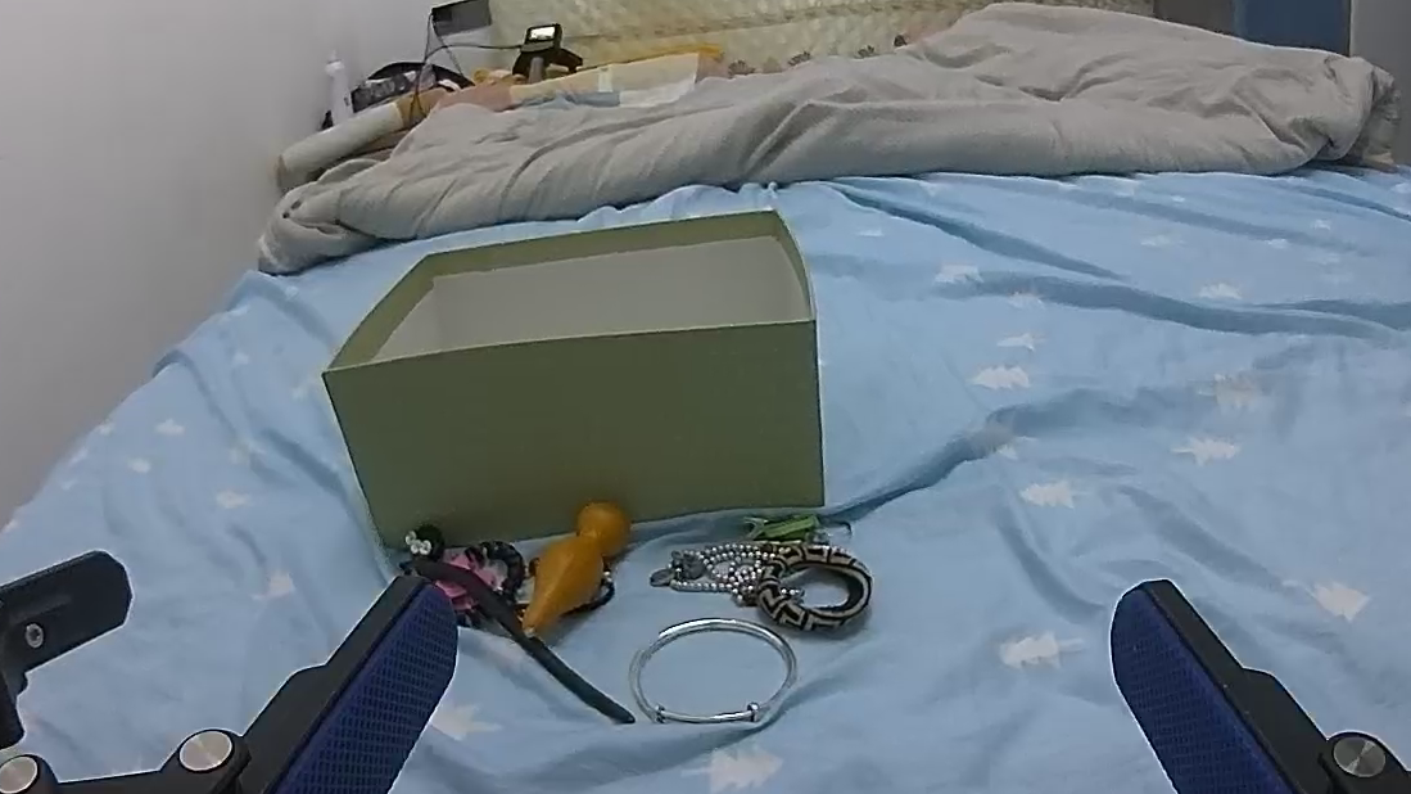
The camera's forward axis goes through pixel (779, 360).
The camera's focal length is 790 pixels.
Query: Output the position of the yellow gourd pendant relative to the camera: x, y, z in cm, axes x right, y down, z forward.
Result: [-8.9, 9.2, 32.8]
